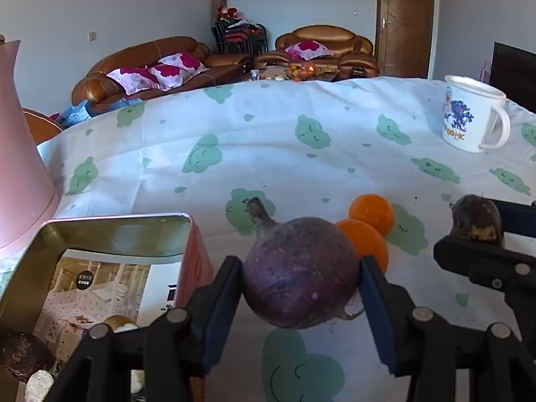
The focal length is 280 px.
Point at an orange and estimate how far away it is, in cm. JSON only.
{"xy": [369, 242], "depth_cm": 15.7}
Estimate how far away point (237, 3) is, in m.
3.590
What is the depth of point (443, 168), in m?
0.300
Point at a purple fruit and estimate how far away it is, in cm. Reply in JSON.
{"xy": [301, 270], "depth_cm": 9.5}
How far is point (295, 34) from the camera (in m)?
3.403
